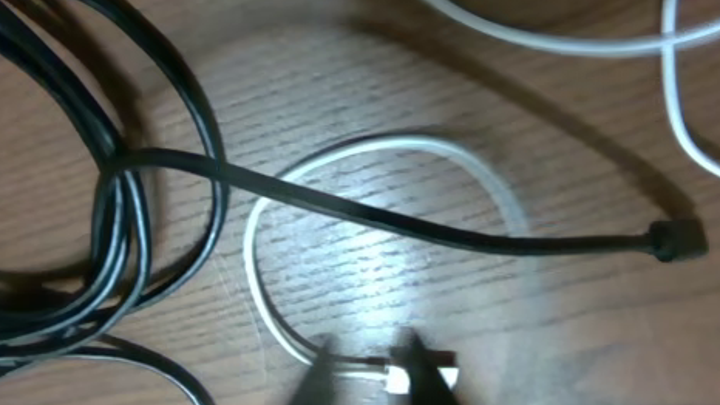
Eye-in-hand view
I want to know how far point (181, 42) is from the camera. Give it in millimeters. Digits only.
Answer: 136
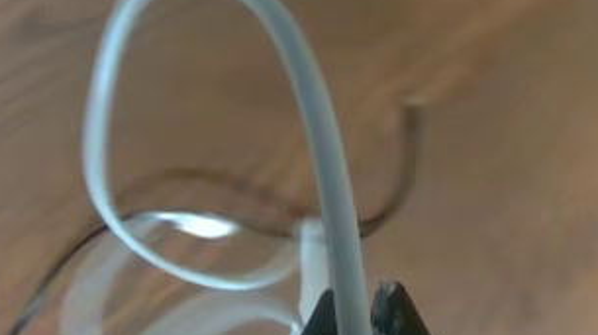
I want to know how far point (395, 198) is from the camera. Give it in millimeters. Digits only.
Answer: 502
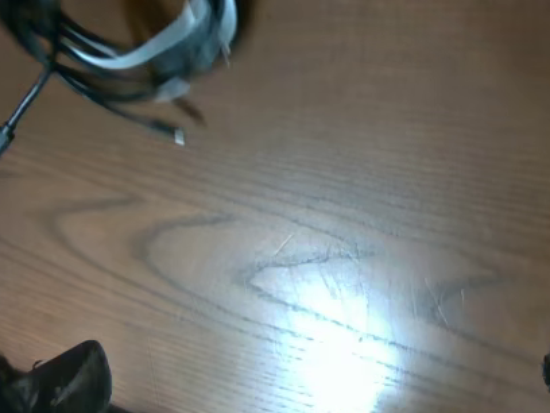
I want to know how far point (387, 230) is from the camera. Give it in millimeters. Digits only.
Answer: 299
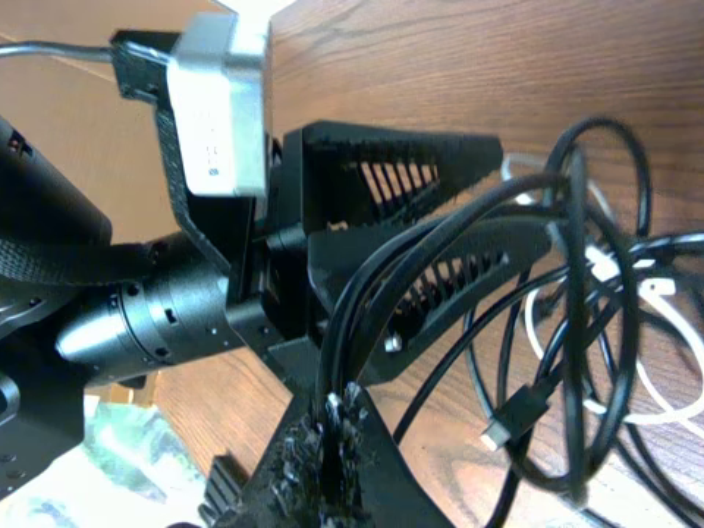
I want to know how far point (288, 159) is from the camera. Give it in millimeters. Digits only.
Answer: 187
